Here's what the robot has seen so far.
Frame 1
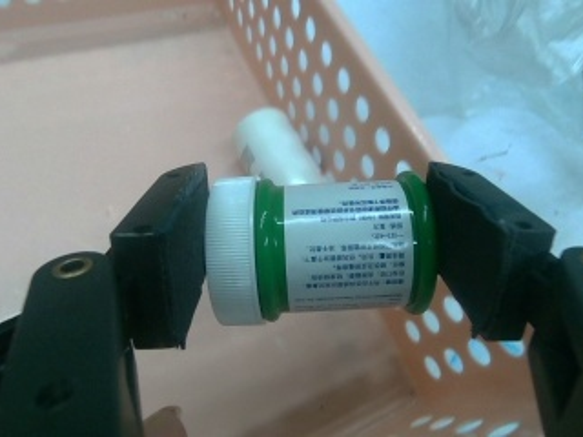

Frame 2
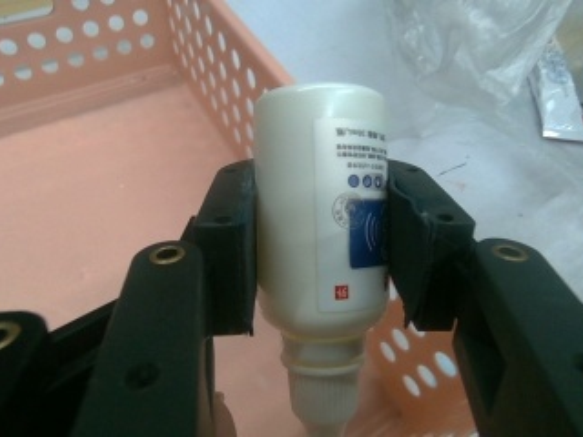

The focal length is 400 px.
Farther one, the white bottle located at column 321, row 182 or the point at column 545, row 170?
point at column 545, row 170

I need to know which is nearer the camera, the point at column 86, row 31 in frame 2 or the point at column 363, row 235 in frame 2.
point at column 363, row 235 in frame 2

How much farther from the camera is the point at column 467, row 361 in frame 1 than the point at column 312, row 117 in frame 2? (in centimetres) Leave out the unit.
4.8

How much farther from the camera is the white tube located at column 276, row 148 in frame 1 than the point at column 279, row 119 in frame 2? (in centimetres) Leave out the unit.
9.2

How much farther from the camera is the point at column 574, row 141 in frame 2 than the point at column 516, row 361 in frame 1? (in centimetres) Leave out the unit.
15.9

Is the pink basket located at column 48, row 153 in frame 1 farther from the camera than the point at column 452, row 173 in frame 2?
no

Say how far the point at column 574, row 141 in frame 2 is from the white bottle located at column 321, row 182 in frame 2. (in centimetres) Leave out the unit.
26.1

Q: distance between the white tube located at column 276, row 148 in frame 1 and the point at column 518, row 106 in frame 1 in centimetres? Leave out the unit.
17.7

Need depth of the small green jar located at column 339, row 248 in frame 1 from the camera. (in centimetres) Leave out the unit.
8.9

